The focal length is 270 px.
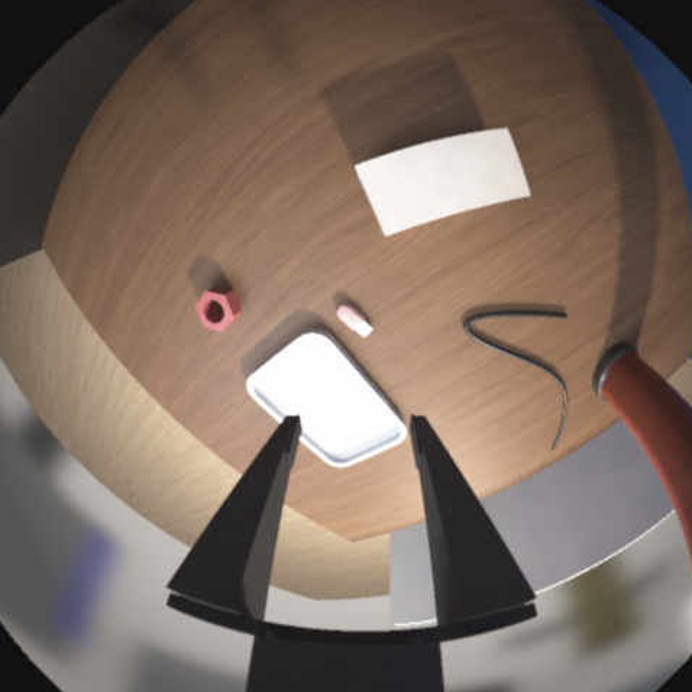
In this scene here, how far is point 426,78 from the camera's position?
0.149 metres

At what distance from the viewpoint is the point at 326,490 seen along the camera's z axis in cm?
38.9

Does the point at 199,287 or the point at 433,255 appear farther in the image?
the point at 199,287

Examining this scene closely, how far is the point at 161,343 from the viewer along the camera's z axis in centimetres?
29.0

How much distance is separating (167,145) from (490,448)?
1.762ft

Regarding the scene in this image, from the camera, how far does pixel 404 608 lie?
408 mm

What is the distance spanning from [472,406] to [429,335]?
112mm

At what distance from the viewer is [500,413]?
295 millimetres

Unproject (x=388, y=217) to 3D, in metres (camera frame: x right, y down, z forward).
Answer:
(0.028, -0.087, 0.169)

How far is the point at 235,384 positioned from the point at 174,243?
0.176 meters

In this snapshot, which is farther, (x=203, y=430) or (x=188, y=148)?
(x=203, y=430)

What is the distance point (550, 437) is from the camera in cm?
31.0

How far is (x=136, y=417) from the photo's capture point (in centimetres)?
159.1

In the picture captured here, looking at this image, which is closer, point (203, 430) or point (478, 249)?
point (478, 249)

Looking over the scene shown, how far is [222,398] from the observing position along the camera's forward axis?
12.57 inches

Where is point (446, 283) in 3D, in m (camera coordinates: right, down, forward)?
(0.091, -0.059, 0.234)

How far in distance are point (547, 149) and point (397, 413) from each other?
32.9 cm
